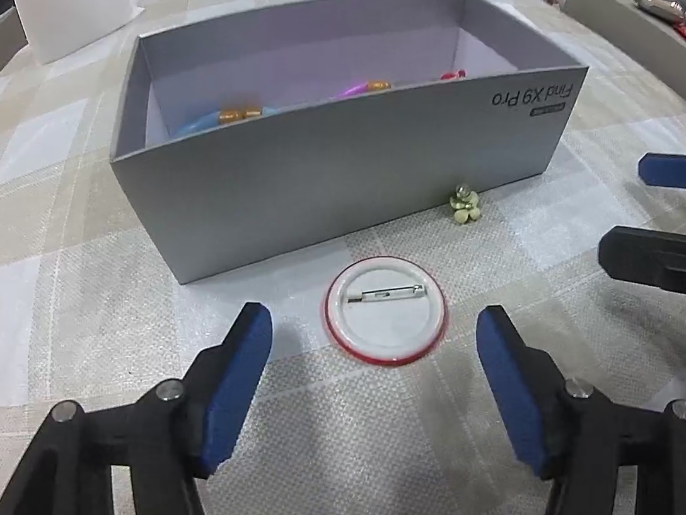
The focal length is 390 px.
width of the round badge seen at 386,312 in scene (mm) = 42
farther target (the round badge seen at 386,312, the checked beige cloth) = round badge
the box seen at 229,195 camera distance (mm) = 114
